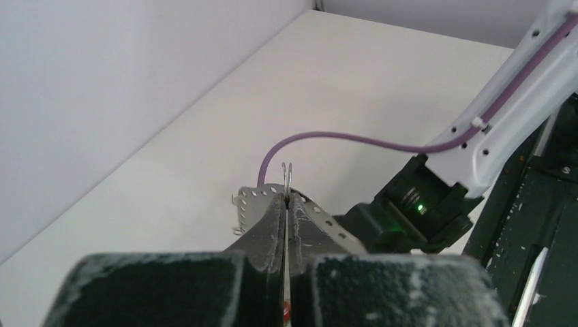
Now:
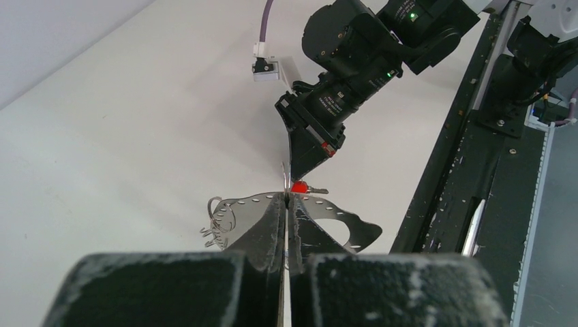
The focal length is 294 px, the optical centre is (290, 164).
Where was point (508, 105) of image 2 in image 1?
[574, 151]
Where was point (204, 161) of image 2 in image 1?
hidden
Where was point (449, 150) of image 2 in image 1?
[508, 196]
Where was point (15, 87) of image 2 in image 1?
[142, 138]
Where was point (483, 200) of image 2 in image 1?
[545, 249]
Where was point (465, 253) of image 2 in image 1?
[524, 301]
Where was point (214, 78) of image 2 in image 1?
[287, 128]
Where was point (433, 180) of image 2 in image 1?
[489, 225]
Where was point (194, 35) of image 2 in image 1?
[271, 92]
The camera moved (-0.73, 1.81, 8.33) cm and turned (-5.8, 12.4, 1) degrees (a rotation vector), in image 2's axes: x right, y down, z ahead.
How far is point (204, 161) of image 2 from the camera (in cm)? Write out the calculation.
Match in image 1: hidden, so can't triangulate
Depth by eye ≈ 47.0 cm
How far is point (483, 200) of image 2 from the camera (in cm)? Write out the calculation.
Match in image 1: (545, 249)
Lens distortion: small
Without the rotation = (545, 249) rotated by (5.8, -12.4, -1) degrees = (447, 205)
Disparity in x = 447 − 483 = -36 px
Pixels from centre = 447 − 290 = 157 px
Depth = (focal length × move right − pixels from centre × move ahead) ÷ disparity = (294 × (-0.73) − 157 × 8.33) ÷ (-36) = (-214.62 − 1307.81) ÷ (-36) = -1522.43 ÷ (-36) = 42.3 cm
